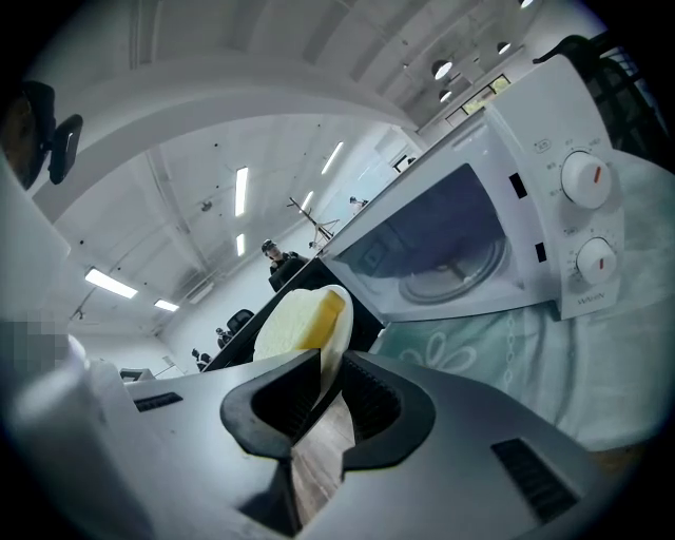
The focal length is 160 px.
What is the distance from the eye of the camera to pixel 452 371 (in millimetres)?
181

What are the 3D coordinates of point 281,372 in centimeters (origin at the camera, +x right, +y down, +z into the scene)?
(-2.6, 5.0, 6.8)

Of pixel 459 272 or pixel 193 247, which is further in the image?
pixel 193 247

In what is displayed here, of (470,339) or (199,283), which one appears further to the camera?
(199,283)

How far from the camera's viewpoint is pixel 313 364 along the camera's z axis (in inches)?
3.62

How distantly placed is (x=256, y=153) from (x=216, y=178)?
3.135 feet

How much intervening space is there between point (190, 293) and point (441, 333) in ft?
18.724

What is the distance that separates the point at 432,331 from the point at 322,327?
9.97 inches

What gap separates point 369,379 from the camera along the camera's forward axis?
2.81 inches

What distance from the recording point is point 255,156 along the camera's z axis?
8.865 ft

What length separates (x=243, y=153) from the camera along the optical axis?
7.974 feet

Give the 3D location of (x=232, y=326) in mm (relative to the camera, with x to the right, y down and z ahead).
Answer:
(-1076, 587, 1452)

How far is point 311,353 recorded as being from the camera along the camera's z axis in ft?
0.304

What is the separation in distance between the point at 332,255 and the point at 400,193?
0.190 meters

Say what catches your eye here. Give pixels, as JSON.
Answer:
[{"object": "plate", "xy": [343, 327]}, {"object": "person", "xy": [273, 253]}]

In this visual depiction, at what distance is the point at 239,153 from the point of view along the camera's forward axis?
2.381 meters

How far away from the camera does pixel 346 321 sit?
0.119 m

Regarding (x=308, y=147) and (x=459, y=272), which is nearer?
(x=459, y=272)
